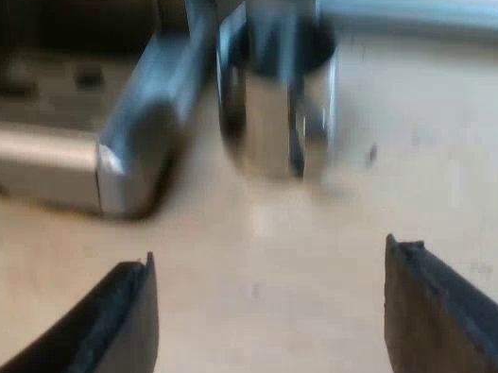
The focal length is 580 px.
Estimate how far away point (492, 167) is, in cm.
38.3
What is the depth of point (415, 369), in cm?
10.8
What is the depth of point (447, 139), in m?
0.401
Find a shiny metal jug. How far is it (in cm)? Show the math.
Pixel: (277, 54)
Opposite edges: (218, 90), (334, 90)
Size in pixels = 334 - 218 = 116 px
Real size ≈ 6.8 cm
Distance from the camera = focal length × real size / size in pixels = 580 × 6.8 / 116 = 34.0 cm
